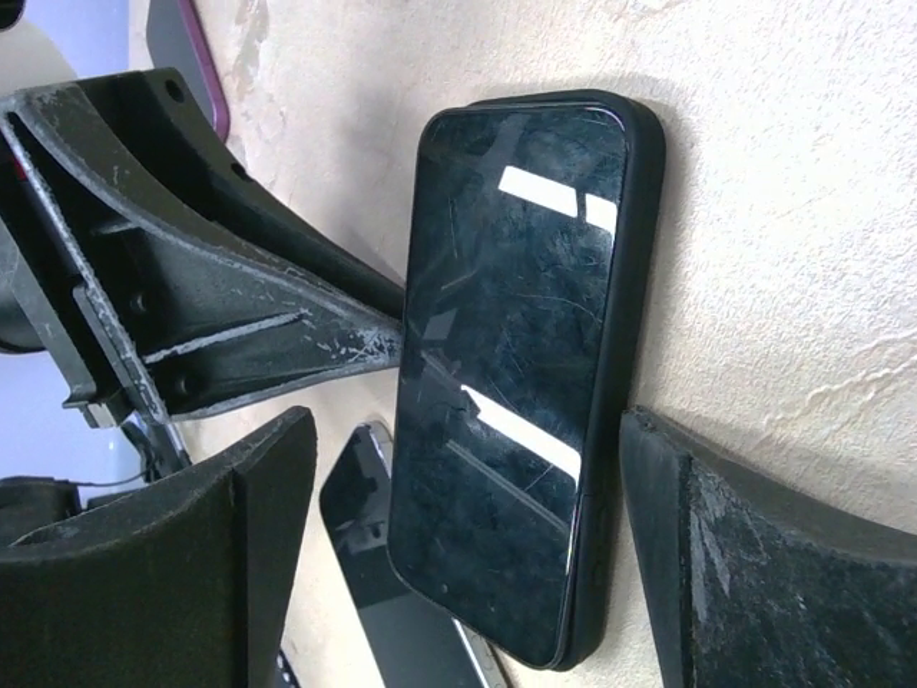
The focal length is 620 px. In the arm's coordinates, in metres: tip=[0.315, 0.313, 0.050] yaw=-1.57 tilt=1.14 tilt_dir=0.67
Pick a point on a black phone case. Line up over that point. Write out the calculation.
Black phone case: at (585, 602)
Where the gripper would land: (520, 409)
Error right in the image ≈ 0.017 m
Error up in the image ≈ -0.047 m
Image right, in the arm's axes = (cos(yaw), sin(yaw)) = (cos(-1.57), sin(-1.57)) = (0.001, -1.000)
Image up, in the arm's axes = (-sin(yaw), cos(yaw)) = (1.000, 0.001)
Move = error right * image right + error up * image up = 0.017 * (0.001, -1.000) + (-0.047) * (1.000, 0.001) = (-0.047, -0.017) m
New position = tip + move = (0.315, 0.313) + (-0.047, -0.017) = (0.268, 0.296) m
Distance to move = sqrt((-0.047)^2 + (-0.017)^2) = 0.050 m
Lined up to begin with (within 0.02 m)? 0.050 >= 0.02, so no
